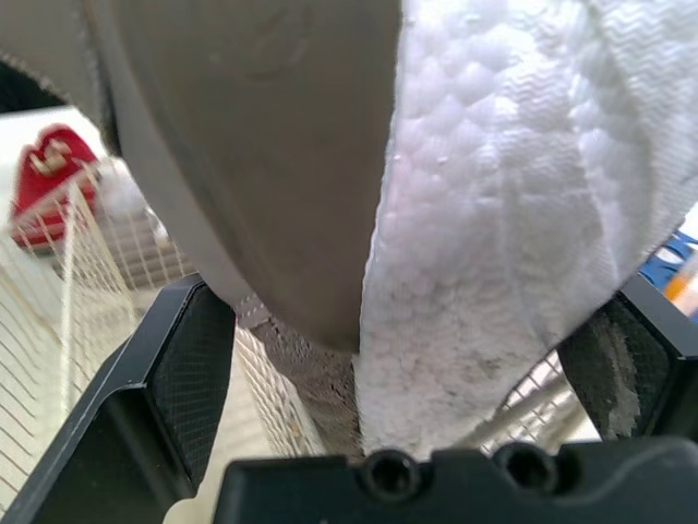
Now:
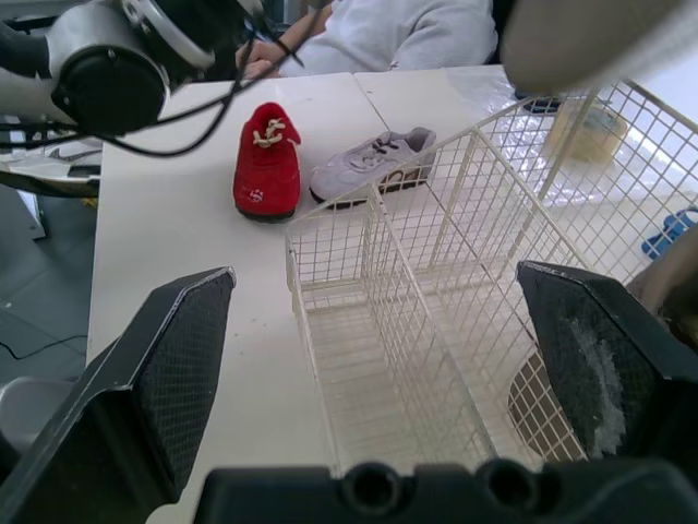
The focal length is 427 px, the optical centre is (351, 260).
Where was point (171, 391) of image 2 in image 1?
on the gripper
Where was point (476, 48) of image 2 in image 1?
hidden
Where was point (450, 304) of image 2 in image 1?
hidden
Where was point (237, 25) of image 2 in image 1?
out of view
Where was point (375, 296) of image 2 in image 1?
hidden
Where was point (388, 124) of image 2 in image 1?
hidden
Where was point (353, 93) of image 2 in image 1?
hidden
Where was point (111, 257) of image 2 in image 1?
out of view
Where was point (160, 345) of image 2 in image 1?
on the gripper
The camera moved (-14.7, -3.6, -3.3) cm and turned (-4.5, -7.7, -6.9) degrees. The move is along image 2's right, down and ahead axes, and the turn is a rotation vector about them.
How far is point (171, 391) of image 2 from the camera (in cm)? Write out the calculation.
In image 1: it moves with the camera, so can't triangulate
Depth ≈ 6.8 cm
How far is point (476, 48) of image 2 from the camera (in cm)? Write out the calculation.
In image 1: hidden, so can't triangulate
Depth ≈ 82.4 cm
